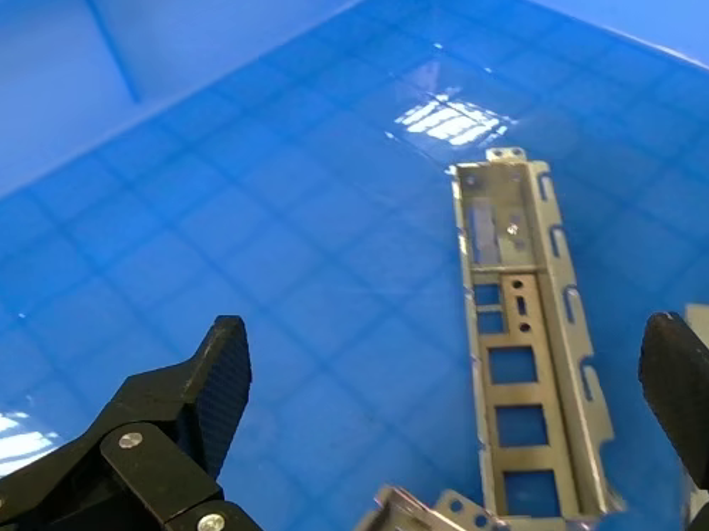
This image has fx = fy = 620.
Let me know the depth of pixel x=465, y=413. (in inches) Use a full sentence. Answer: Seen from the camera, pixel x=465, y=413 lies at a depth of 7.5in.
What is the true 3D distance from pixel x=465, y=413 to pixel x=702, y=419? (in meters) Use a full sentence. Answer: The distance from pixel x=465, y=413 to pixel x=702, y=419 is 0.079m.
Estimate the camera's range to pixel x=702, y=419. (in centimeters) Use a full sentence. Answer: The camera sees pixel x=702, y=419 at a depth of 12.2cm.
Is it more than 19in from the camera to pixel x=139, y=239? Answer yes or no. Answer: No
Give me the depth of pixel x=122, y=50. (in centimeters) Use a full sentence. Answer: From the viewpoint of this photo, pixel x=122, y=50 is 28.1cm away.
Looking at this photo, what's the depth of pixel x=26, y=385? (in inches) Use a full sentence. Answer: The camera is separated from pixel x=26, y=385 by 8.6in.
